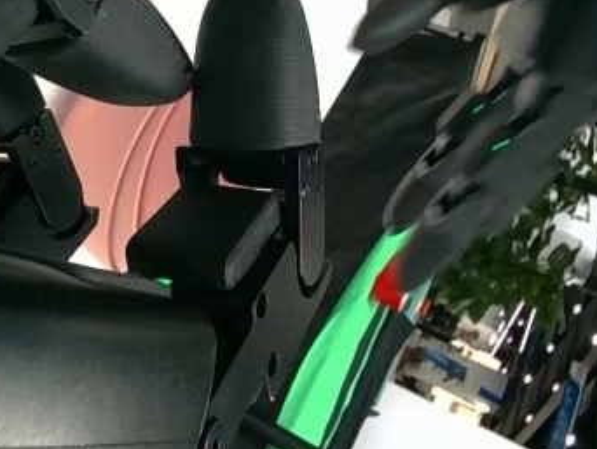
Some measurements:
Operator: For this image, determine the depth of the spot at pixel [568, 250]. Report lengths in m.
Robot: Roughly 4.000 m
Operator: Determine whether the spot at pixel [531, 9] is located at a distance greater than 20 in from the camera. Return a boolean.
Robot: False
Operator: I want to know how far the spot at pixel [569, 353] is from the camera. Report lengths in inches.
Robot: Roughly 211.0 in
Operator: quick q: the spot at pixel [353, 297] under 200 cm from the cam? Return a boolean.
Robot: True
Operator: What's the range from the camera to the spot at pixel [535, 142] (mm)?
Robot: Roughly 267 mm
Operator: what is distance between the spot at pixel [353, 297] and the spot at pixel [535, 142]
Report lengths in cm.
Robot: Roughly 72.2 cm
